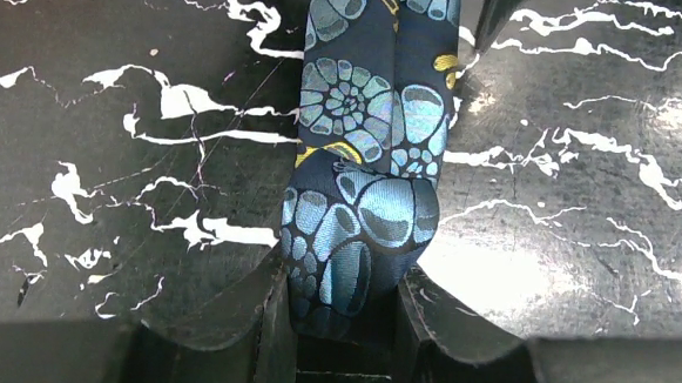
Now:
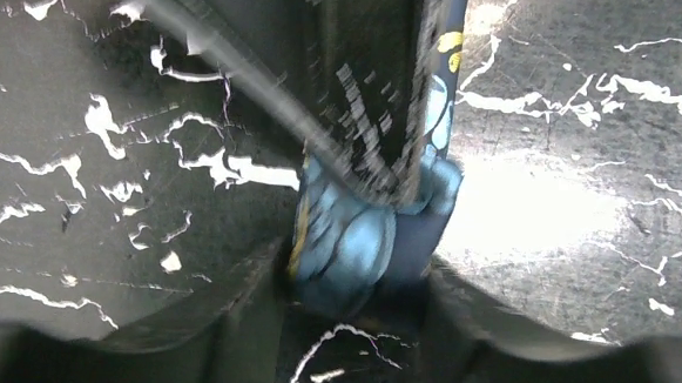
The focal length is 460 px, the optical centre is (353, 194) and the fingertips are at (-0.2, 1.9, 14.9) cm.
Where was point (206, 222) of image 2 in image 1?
[178, 286]
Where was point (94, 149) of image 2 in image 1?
[59, 215]
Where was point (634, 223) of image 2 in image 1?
[602, 265]
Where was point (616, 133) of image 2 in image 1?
[575, 180]
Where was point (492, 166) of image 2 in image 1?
[464, 216]
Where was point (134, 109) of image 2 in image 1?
[104, 173]
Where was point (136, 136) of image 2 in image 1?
[106, 200]
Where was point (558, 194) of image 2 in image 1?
[529, 241]
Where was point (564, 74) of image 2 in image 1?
[522, 129]
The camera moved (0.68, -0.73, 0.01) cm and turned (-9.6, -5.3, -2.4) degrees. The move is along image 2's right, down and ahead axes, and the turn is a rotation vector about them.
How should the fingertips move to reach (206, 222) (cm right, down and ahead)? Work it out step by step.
Same point in image 1: (178, 286)
Lens distortion: small
Without the rotation = (178, 286) rotated by (9.6, 5.3, 2.4) degrees = (226, 200)
Disparity in y = 200 − 222 = -22 px
Pixels from centre = 200 − 194 = 6 px
Depth = (focal length × move down − pixels from centre × move ahead) / disparity = (460 × (-0.73) − 6 × 0.01) / (-22) = (-335.8 − 0.06) / (-22) = -335.86 / (-22) = 15.3 cm
Right of the camera = (x − centre x) × depth / focal length = (206 − 353) × 15.3 / 460 = -4.9 cm
Down from the camera = (y − centre y) × depth / focal length = (222 − 194) × 15.3 / 460 = 0.9 cm
Offset = (right, down, depth) − fingertips = (-4.9, 0.9, 15.3) − (-0.2, 1.9, 14.9) = (-4.7, -1.0, 0.4) cm
If I closed now, would that point be between the fingertips? maybe
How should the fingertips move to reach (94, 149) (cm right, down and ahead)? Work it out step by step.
Same point in image 1: (59, 215)
Lens distortion: small
Without the rotation = (59, 215) rotated by (9.6, 5.3, 2.4) degrees = (115, 128)
Disparity in x = 115 − 94 = 21 px
Pixels from centre = 115 − 353 = -238 px
Depth = (focal length × move right − pixels from centre × move ahead) / disparity = (460 × 0.68 − (-238) × 0.01) / 21 = (312.8 − (-2.38)) / 21 = 315.18 / 21 = 15.0 cm
Right of the camera ≈ -8.6 cm
Down from the camera ≈ -1.5 cm
Offset = (right, down, depth) − fingertips = (-8.6, -1.5, 15.0) − (-0.2, 1.9, 14.9) = (-8.4, -3.4, 0.1) cm
If I closed now, would that point be between the fingertips? no
